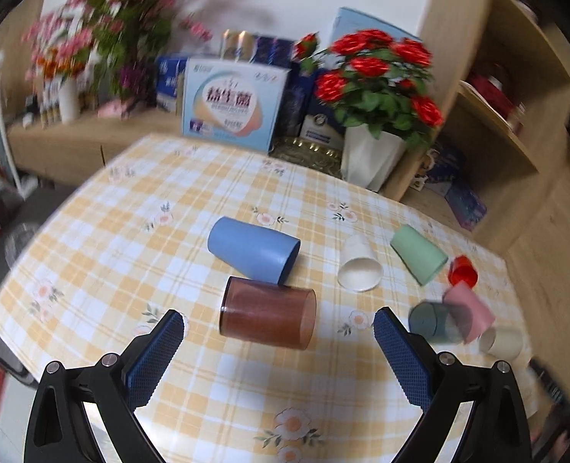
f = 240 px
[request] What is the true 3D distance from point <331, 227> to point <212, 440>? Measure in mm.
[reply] 374 millimeters
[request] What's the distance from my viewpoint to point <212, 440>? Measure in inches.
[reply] 6.0 inches
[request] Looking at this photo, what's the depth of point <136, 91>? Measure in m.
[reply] 0.660 meters
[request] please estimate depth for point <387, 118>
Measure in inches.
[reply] 16.1 inches
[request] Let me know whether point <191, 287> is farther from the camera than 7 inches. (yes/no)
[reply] yes
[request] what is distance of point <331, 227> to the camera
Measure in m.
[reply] 0.422 meters
